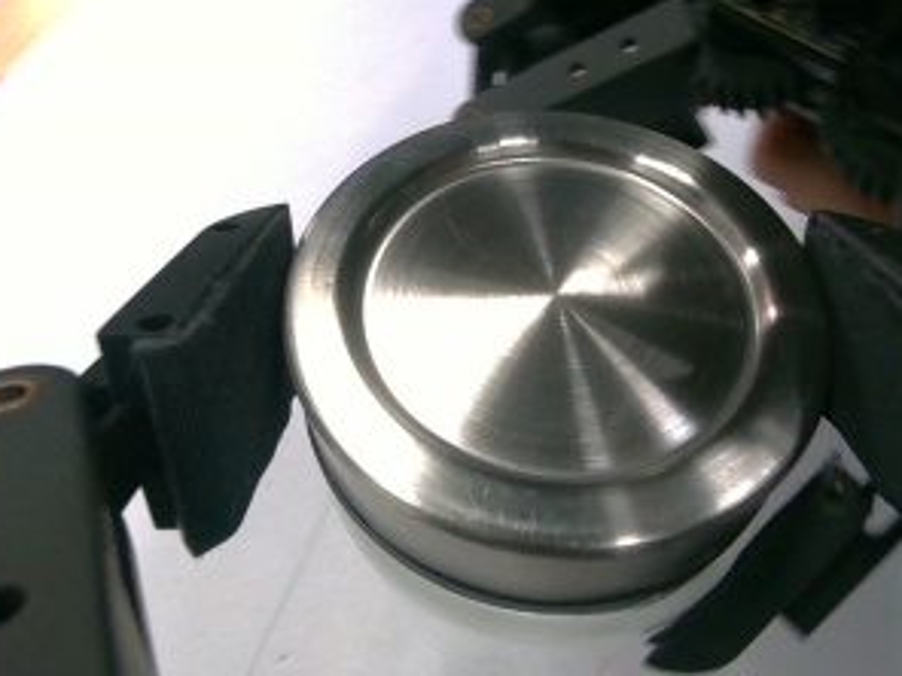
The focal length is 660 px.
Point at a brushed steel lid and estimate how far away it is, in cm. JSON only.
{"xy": [556, 324], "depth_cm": 8.7}
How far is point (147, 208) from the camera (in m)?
0.32
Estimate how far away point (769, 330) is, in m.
0.09
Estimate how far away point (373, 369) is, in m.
0.08
